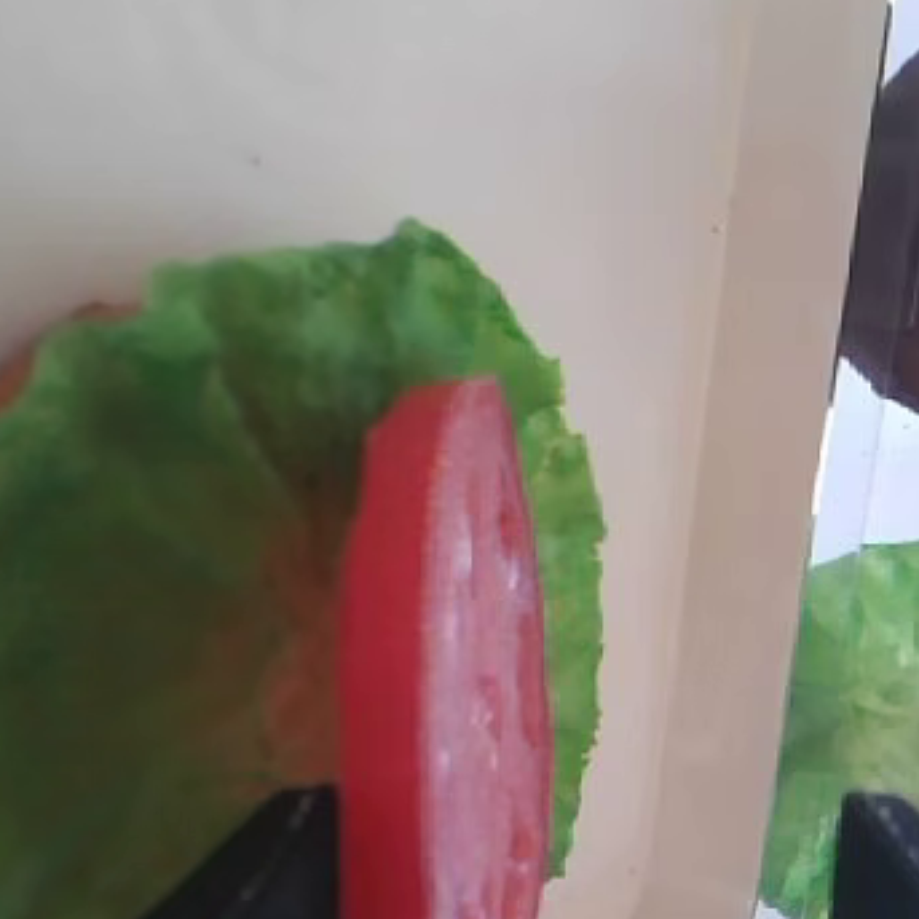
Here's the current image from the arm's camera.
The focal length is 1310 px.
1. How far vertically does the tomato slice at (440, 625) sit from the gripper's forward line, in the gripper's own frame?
Up 2.3 cm.
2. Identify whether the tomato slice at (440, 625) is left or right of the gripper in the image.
Left.
